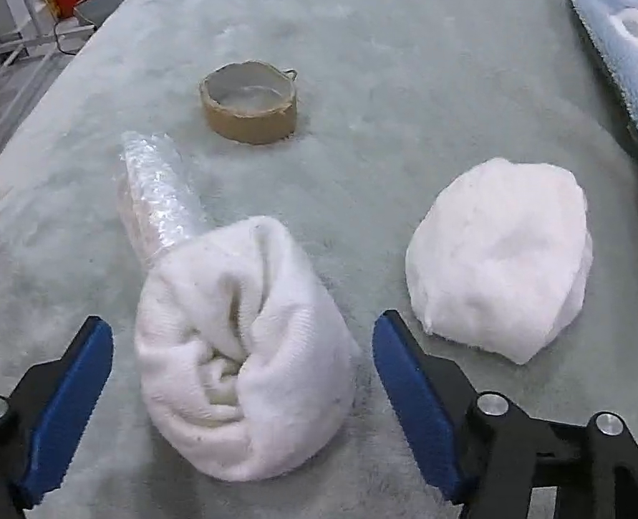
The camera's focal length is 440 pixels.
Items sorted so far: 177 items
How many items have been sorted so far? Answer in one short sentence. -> So far, 177 items have been sorted.
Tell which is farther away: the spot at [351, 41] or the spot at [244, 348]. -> spot at [351, 41]
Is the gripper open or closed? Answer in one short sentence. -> The gripper is open.
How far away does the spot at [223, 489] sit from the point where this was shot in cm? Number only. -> 11.8
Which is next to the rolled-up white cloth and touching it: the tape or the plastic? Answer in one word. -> Plastic
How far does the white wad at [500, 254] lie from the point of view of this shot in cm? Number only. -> 13.1
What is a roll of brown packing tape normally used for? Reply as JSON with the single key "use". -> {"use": "sealing boxes and packages"}
